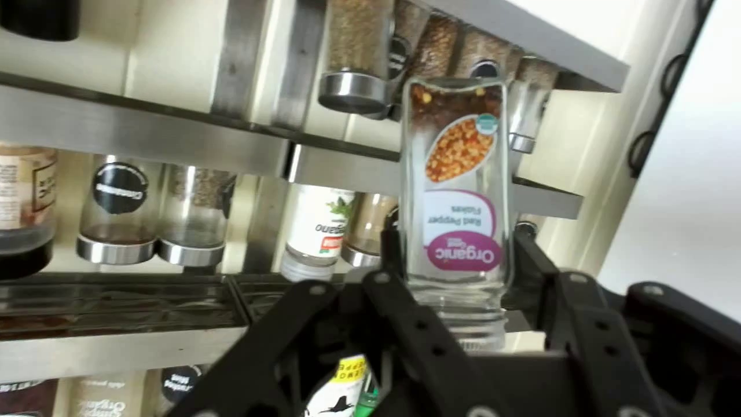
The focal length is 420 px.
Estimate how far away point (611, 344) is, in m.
0.090
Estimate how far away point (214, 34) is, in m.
0.293
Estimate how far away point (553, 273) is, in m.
0.130
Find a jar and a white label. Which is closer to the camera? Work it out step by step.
Jar: pixel (117, 236), depth ≈ 26.0 cm
White label: pixel (322, 203), depth ≈ 31.6 cm
Depths: 26.0 < 31.6
Answer: jar
